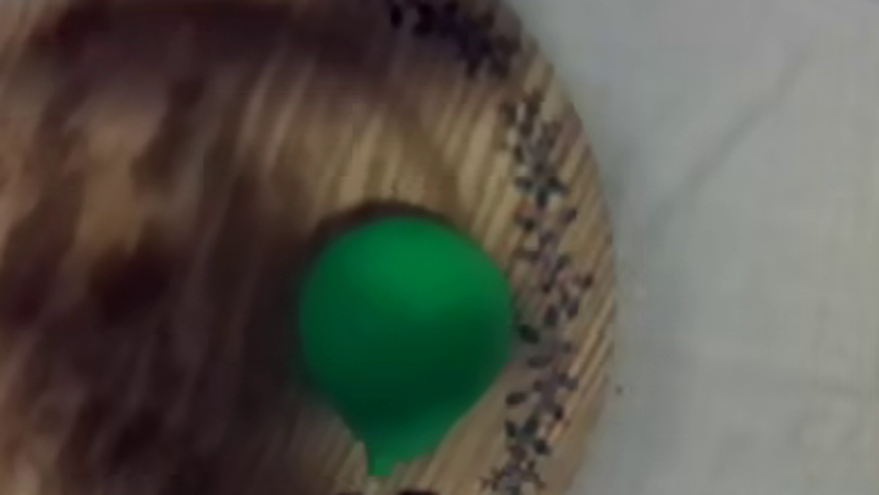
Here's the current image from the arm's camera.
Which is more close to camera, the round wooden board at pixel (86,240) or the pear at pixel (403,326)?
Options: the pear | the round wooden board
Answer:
the pear
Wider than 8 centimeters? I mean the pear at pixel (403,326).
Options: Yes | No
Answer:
No
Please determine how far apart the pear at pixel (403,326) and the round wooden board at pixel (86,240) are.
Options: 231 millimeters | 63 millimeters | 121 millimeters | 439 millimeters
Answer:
121 millimeters
